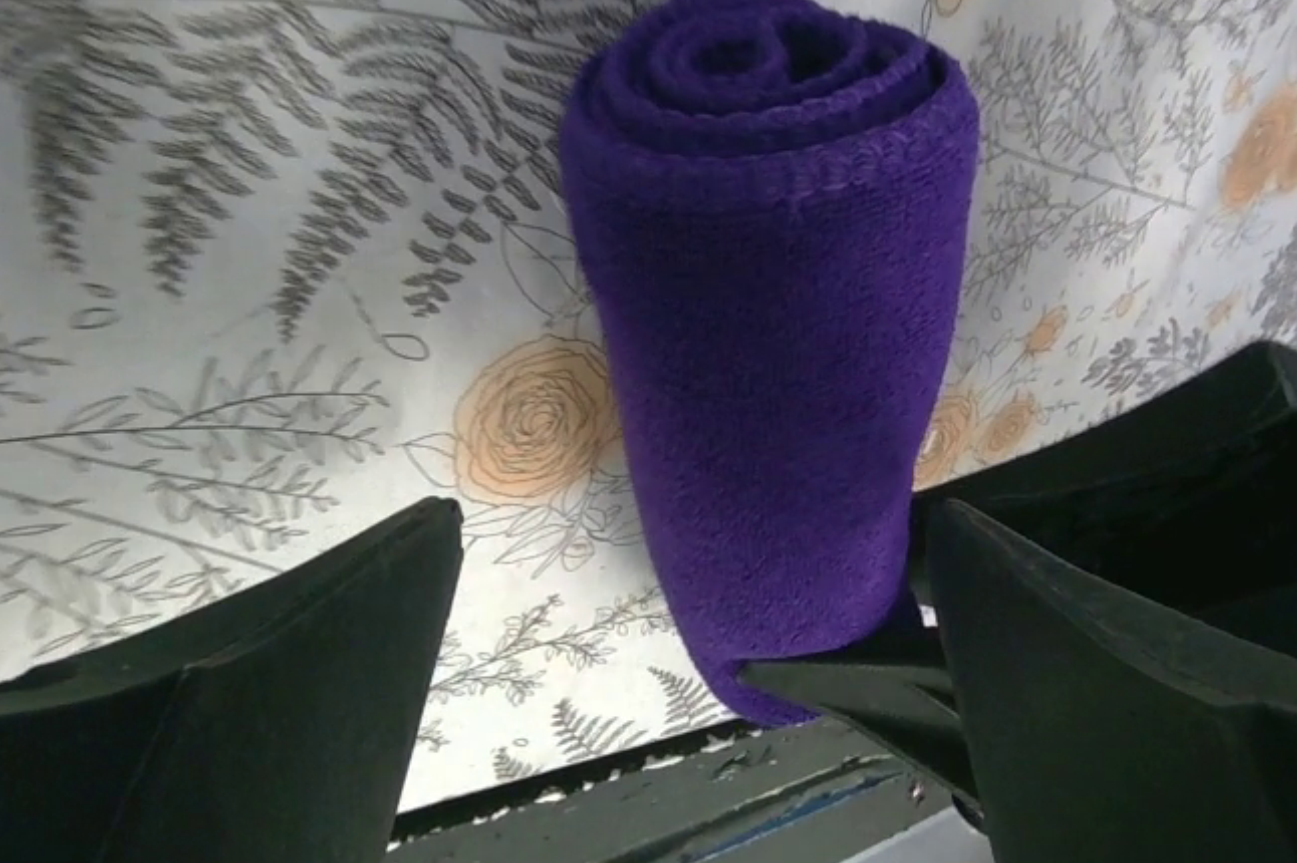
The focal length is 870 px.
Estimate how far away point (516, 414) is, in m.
0.17
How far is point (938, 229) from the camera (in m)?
0.12
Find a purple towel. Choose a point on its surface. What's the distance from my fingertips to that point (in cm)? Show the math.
Where the fingertips would meet: pixel (691, 518), depth ~ 14.9 cm
Purple towel: pixel (769, 139), depth ~ 11.1 cm
Forward = object depth - fingertip depth = 11.1 - 14.9 = -3.8 cm
Right of the fingertips ~ 1.1 cm
Down from the fingertips ~ -5.4 cm
Distance = sqrt(forward**2 + right**2 + down**2) = sqrt((-3.8)**2 + 1.1**2 + (-5.4)**2) = 6.7 cm
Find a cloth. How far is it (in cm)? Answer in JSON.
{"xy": [225, 326], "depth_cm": 13.3}
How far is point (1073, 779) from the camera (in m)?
0.09
